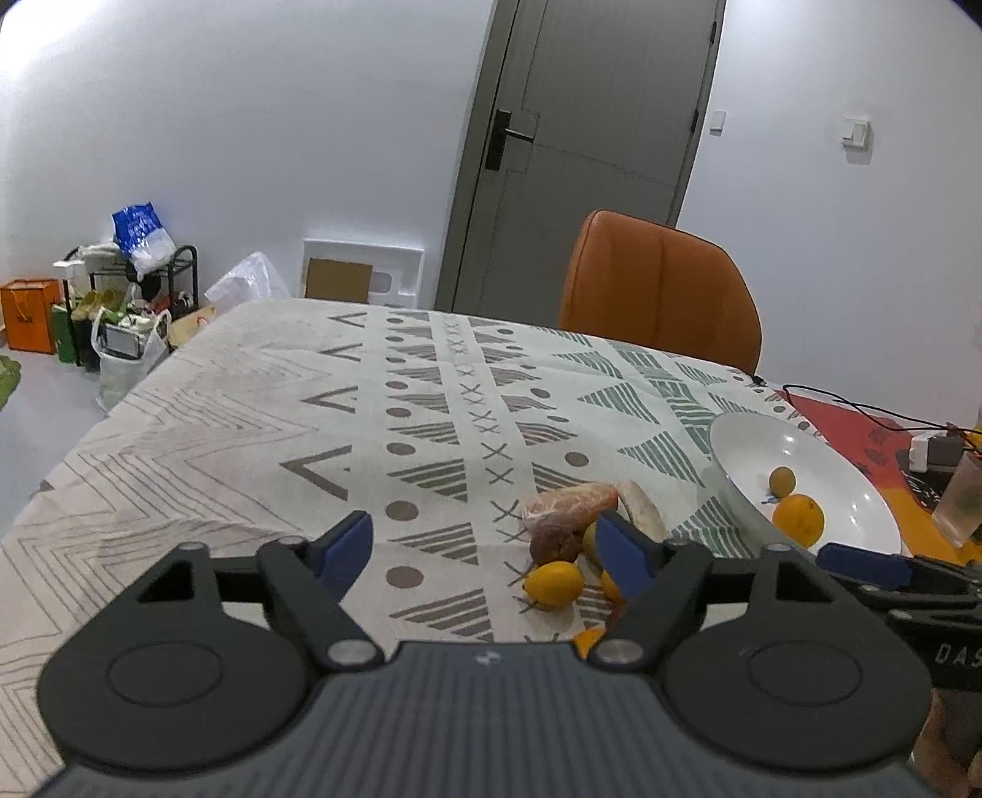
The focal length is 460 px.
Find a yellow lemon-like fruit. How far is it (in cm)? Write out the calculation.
Location: (553, 583)
Opposite edges: (531, 597), (580, 572)
Span in pixels = sqrt((580 - 531)^2 + (597 - 572)^2) = 55 px
True span: about 2.6 cm
Distance from the camera = focal length * true span / span in pixels = 460 * 2.6 / 55 = 21.7 cm
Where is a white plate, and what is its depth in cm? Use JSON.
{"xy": [748, 444], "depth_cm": 35.9}
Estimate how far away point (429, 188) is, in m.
1.484
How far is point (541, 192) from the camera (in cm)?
152.3
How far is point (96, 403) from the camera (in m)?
1.251
